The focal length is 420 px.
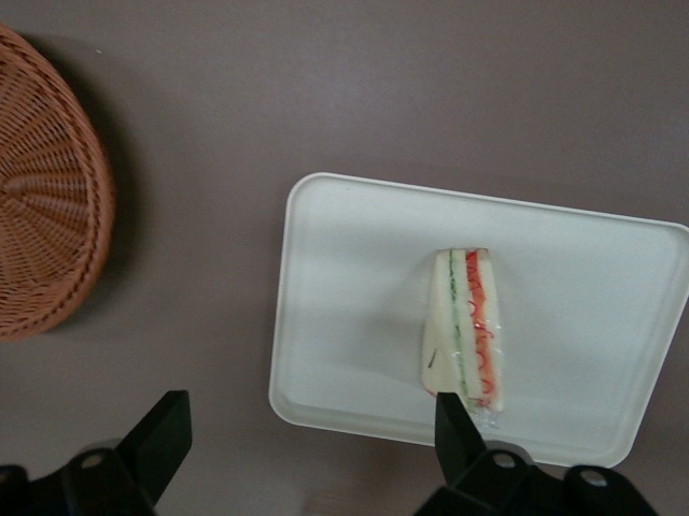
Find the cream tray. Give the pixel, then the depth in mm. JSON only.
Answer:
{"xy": [355, 280], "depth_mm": 408}

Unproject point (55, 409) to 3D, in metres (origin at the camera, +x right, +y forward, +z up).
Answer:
(-0.332, 0.471, -0.165)

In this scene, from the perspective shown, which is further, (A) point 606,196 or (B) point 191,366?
(B) point 191,366

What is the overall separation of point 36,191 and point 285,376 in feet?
0.984

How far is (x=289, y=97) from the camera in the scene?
369mm

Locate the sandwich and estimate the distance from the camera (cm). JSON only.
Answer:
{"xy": [468, 328], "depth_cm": 34.8}

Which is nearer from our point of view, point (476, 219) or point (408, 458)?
point (476, 219)

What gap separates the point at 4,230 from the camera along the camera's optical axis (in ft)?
1.331

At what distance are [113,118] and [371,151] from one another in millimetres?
240

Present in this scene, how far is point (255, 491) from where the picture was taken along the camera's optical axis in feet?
1.581

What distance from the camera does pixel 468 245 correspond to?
1.285 feet

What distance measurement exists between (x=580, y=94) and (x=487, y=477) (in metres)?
0.360

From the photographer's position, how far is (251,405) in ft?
1.485

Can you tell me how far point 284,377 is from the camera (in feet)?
1.442

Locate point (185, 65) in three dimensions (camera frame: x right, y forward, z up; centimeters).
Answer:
(-14.3, 36.8, 17.6)

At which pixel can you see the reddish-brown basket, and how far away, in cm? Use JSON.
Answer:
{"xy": [43, 247], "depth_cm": 40.6}

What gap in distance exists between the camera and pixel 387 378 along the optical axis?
17.01 inches

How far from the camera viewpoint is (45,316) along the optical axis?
1.243 ft

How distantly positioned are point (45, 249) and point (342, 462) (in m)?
0.379

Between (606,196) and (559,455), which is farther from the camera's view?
(559,455)
